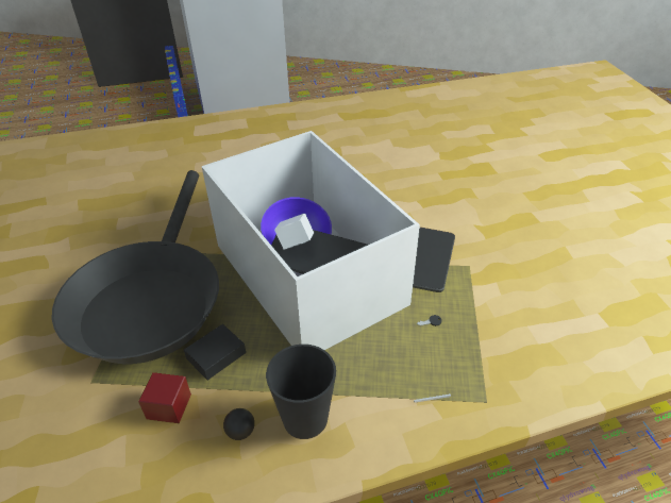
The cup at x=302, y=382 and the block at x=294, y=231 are 23 cm apart.
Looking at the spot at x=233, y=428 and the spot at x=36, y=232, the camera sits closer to the spot at x=233, y=428.
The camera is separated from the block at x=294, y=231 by 86 cm.
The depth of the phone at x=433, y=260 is 97 cm.
